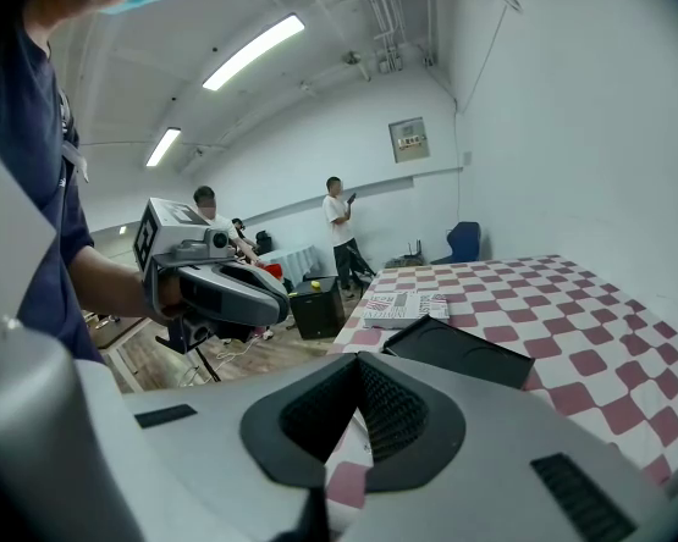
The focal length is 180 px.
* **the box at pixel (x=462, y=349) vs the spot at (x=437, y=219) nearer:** box at pixel (x=462, y=349)
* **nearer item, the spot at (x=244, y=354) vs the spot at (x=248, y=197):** spot at (x=244, y=354)
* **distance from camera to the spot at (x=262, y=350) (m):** 1.82
